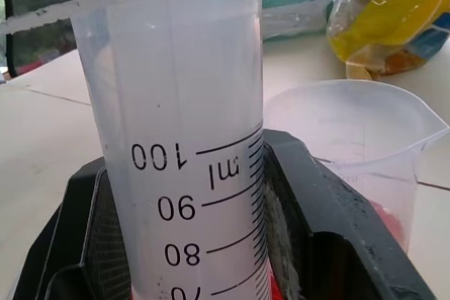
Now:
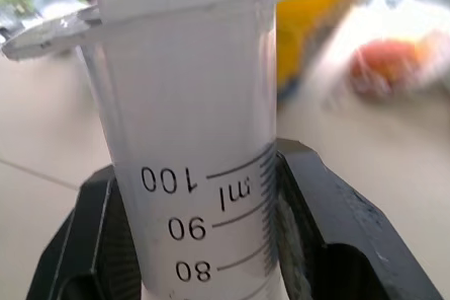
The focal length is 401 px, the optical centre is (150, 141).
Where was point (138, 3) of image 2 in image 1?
moved
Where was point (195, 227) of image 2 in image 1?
moved
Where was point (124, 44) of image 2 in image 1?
moved
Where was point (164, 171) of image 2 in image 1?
moved
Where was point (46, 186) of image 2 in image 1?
hidden
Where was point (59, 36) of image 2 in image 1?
moved
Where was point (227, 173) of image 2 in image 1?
moved
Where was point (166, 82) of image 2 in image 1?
moved
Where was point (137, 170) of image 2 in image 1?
moved
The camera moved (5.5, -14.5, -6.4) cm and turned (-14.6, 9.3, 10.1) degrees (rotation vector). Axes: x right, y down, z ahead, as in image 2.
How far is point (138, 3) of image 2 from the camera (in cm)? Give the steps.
Match in image 1: it moved, so can't triangulate
Depth by eye ≈ 6.1 cm
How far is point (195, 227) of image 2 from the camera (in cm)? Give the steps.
Match in image 1: it moved, so can't triangulate
Depth by eye ≈ 7.4 cm
